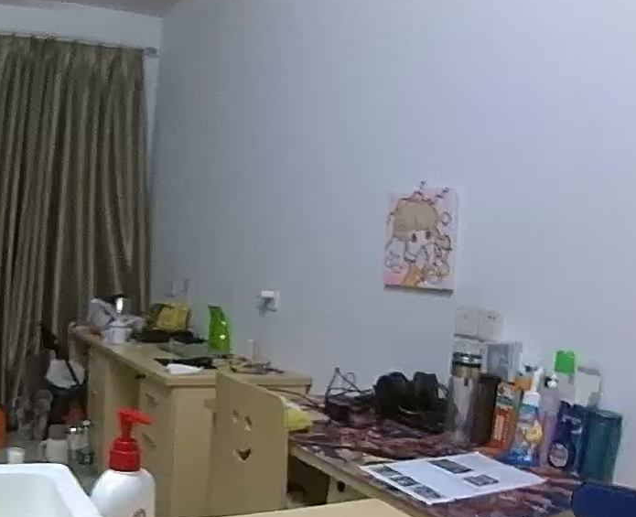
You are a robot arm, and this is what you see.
Operator: So how far away from us is pixel (527, 30) in this picture, in feet? Tell me briefly.
Robot: The depth is 4.5 ft.
Operator: Which is nearer to the camera, would you say: pixel (432, 263) or pixel (224, 510)? Tell me briefly.
Robot: It looks like pixel (224, 510) is nearer.
Operator: Next: depth of pixel (476, 108) minus depth of pixel (597, 70). I need it in feet. Tell me briefly.
Robot: By about 1.1 ft.
Operator: What's the z-distance of pixel (531, 284) from the camera, in feet? Tell me briefly.
Robot: Estimated at 4.4 ft.
Operator: Taking depth into account, what's the distance between pixel (527, 30) and pixel (397, 257), in feet? Tell me briefly.
Robot: Roughly 2.6 ft in a straight line.
Operator: distance camera pixel (397, 257)
I need it in feet. Tell me briefly.
Robot: Close to 5.8 ft.
